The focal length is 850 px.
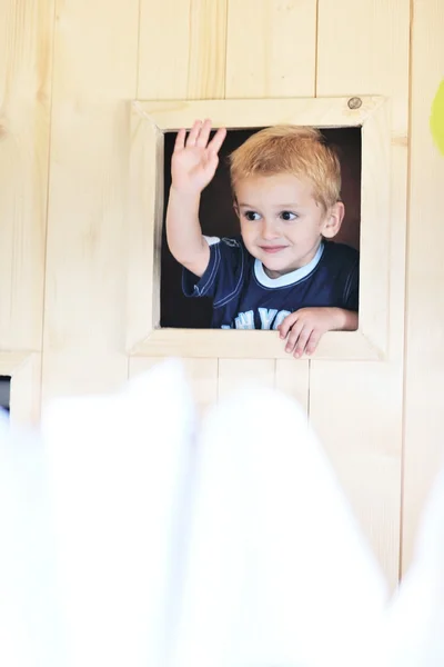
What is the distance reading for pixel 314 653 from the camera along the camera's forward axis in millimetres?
1238

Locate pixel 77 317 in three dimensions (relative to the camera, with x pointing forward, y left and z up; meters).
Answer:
(1.37, 0.23, 0.03)

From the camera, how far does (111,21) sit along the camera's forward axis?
4.54ft

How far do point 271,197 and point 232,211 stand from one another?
0.22 feet

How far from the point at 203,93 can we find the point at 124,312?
0.37 metres

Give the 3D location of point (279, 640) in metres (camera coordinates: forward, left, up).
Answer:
(1.25, -0.08, -0.45)

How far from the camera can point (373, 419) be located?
1275mm

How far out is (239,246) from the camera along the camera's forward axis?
133 centimetres

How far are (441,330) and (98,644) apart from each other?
710 mm

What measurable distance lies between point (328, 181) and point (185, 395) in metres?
0.39

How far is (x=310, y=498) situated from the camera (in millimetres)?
1271

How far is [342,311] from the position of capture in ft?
4.22

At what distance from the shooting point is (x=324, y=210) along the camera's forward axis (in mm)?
1299

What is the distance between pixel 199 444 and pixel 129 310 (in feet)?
0.77

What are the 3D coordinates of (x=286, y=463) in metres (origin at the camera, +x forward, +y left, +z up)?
(1.28, -0.10, -0.20)

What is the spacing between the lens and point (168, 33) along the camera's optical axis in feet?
4.48

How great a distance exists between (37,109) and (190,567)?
77 centimetres

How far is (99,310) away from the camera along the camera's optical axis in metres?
1.36
